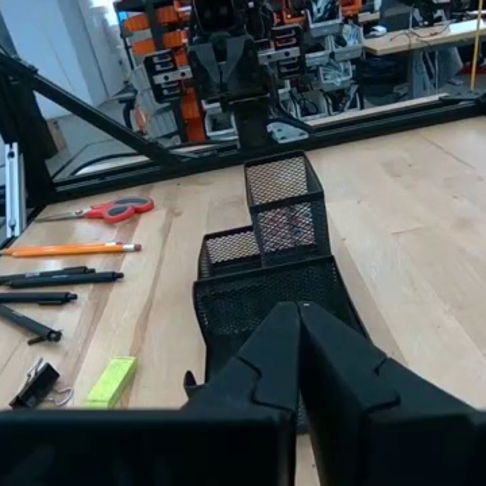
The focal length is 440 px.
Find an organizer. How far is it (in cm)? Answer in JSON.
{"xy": [284, 186], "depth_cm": 32.8}
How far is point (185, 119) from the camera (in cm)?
243.3
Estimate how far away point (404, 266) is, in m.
0.37
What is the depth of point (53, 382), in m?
0.32
